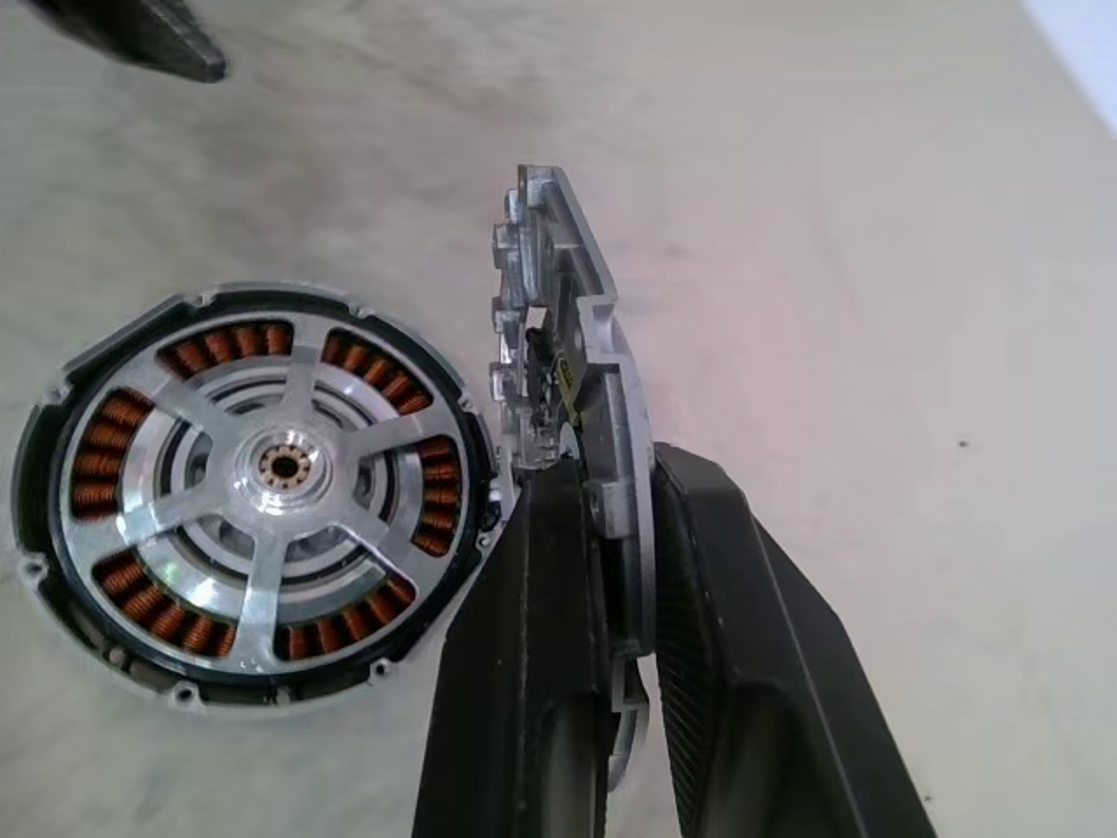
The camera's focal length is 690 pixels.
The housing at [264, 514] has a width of 9.8cm.
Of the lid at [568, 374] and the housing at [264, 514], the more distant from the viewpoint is the housing.
